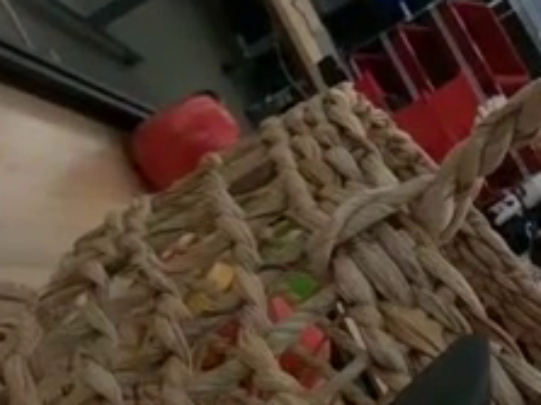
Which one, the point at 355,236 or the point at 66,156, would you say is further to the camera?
the point at 66,156

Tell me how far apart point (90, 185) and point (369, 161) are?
36.9 centimetres

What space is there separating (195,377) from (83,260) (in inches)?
3.17

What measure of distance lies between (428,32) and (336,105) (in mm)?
3395

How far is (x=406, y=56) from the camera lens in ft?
11.500

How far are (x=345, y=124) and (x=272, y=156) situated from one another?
24 millimetres

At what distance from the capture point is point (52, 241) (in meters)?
0.481

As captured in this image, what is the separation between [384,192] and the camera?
0.671 feet

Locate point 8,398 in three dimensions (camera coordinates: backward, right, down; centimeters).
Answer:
(-23.8, -6.9, 5.4)

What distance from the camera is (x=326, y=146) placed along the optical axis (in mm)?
242

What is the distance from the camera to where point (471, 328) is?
185mm

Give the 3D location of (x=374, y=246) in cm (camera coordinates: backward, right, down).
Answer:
(-20.0, 2.6, 1.1)

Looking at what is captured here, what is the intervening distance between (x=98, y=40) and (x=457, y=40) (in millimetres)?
1555

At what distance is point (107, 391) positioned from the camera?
216mm

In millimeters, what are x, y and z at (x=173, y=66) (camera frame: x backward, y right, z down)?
(-3125, -335, -501)

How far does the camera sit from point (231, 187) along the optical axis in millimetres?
253

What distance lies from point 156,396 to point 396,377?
2.45 inches

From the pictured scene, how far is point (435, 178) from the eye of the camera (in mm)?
200

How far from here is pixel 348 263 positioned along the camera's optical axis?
0.199 meters
